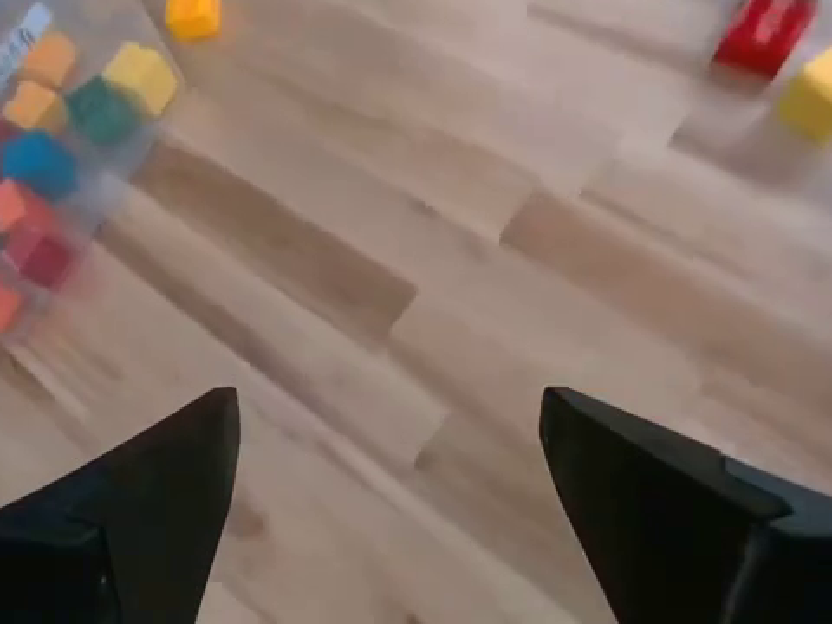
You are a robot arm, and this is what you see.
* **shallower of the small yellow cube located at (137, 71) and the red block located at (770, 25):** The red block.
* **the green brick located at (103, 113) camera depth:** 13.3 inches.
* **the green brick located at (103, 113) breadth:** 1.7 inches.
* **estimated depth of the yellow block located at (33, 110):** 12.0 inches.
